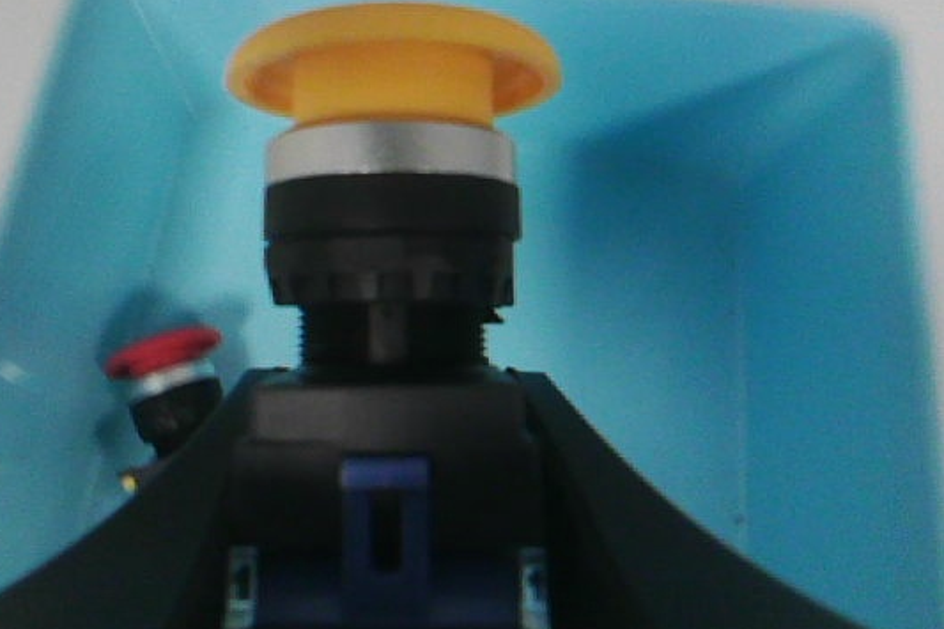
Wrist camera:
The estimated depth of the yellow button at pixel column 369, row 59 from the camera is 10.0 centimetres.
Judging from the image, the yellow button at pixel column 369, row 59 is about 4.0 centimetres long.
The width across the yellow button at pixel column 369, row 59 works out to 1.3 centimetres.
